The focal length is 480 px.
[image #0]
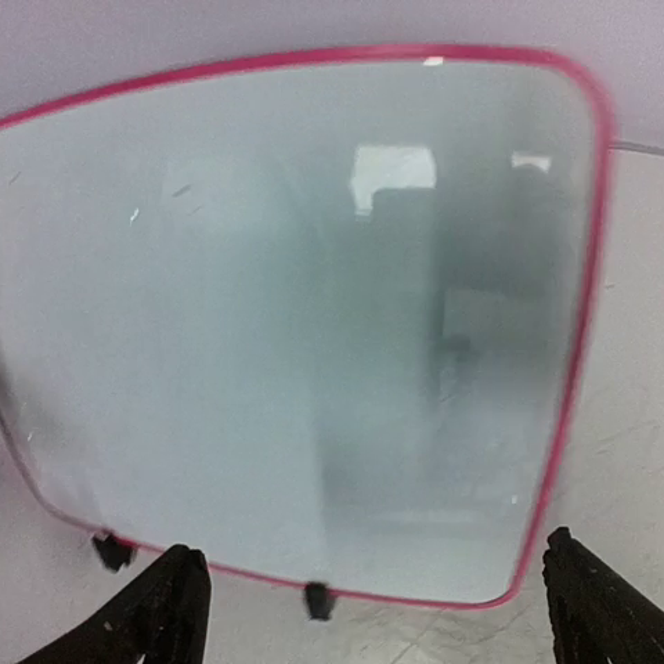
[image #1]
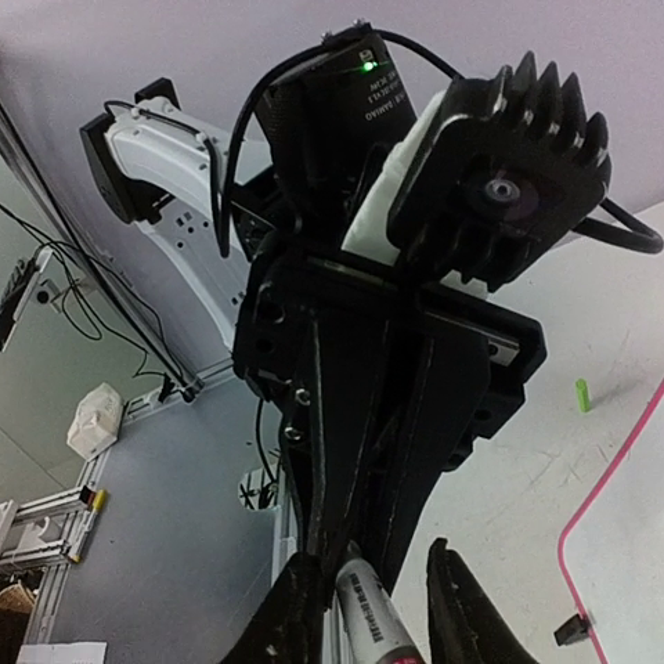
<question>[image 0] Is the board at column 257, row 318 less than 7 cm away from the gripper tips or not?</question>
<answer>No.</answer>
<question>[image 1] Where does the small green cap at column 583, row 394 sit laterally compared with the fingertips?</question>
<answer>Right by 21.2 cm.</answer>
